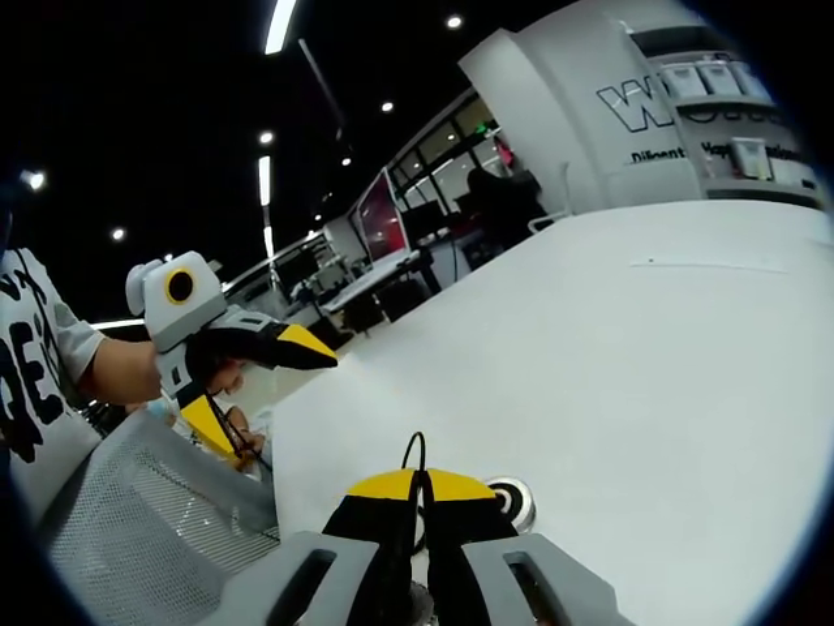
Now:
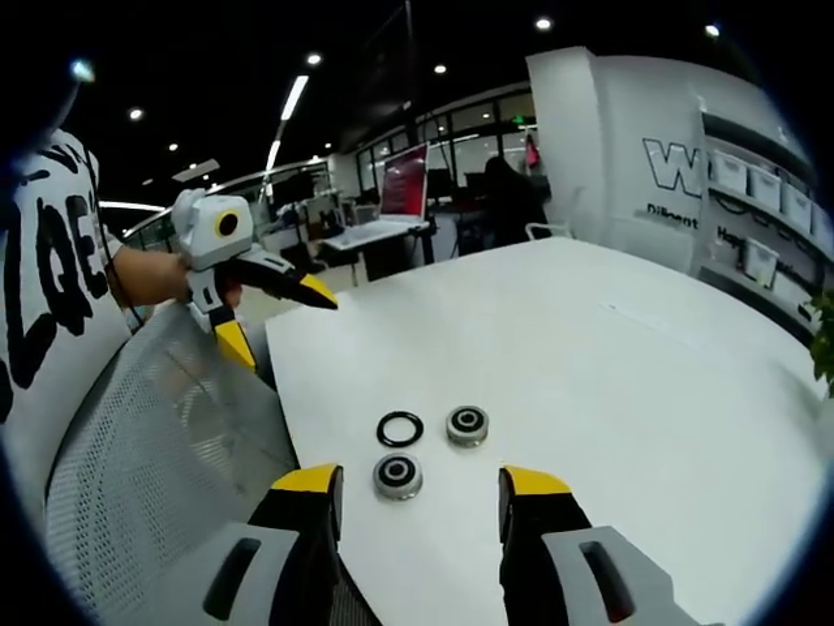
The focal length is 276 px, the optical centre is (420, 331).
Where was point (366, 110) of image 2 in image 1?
[335, 170]
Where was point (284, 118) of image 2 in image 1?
[265, 203]
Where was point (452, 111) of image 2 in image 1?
[418, 144]
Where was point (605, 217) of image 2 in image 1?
[599, 184]
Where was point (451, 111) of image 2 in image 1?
[417, 145]
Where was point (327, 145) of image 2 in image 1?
[317, 217]
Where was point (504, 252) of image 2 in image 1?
[510, 254]
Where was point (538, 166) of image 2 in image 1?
[517, 163]
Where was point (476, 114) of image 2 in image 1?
[440, 138]
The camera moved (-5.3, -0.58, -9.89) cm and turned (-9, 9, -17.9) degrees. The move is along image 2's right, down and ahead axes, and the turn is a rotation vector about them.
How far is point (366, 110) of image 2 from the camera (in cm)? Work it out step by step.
Same point in image 1: (335, 170)
Lens distortion: too large to triangulate
Depth by eye ≈ 311.4 cm
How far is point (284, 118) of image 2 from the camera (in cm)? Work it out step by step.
Same point in image 1: (265, 203)
Lens distortion: too large to triangulate
Depth by eye ≈ 250.6 cm
